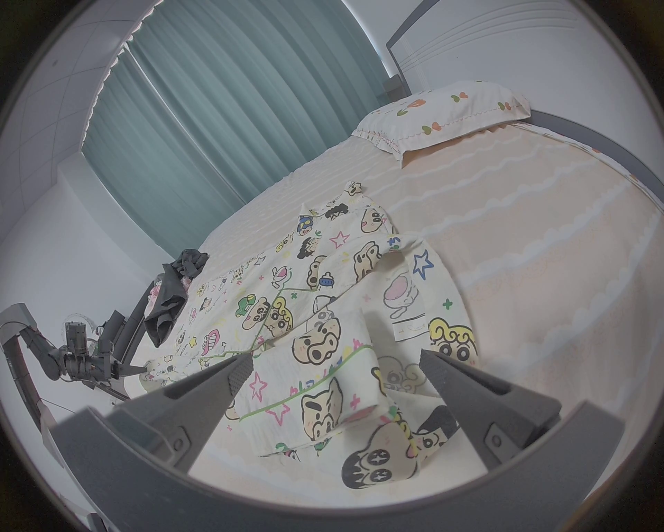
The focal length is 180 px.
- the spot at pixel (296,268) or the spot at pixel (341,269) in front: the spot at pixel (341,269)
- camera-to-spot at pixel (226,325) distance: 279 mm
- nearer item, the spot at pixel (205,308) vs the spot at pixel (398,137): the spot at pixel (398,137)
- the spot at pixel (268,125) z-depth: 1173 mm
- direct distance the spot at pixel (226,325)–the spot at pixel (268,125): 1567 mm
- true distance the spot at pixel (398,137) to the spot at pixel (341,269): 330 mm
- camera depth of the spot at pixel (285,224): 454 mm
